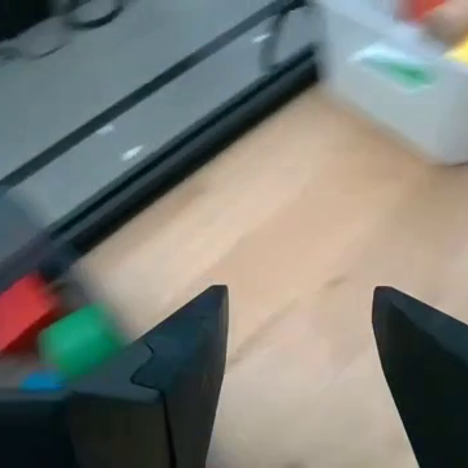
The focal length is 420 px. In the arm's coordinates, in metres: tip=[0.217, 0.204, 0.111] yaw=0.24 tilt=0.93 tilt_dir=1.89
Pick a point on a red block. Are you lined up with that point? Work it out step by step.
Red block: pixel (4, 326)
Going straight down, the gripper lands at: (307, 406)
Error right in the image ~ -0.158 m
Error up in the image ~ 0.040 m
Image right, in the arm's axes = (cos(yaw), sin(yaw)) = (cos(0.24), sin(0.24)) = (0.971, 0.238)
Image up, in the arm's axes = (-sin(yaw), cos(yaw)) = (-0.238, 0.971)
Move = error right * image right + error up * image up = -0.158 * (0.971, 0.238) + 0.040 * (-0.238, 0.971) = (-0.163, 0.001) m
New position = tip + move = (0.217, 0.204) + (-0.163, 0.001) = (0.054, 0.205) m
Length of the move = sqrt((-0.163)**2 + 0.001**2) = 0.163 m
Lined up (within 0.02 m)? 0.163 >= 0.02, so no
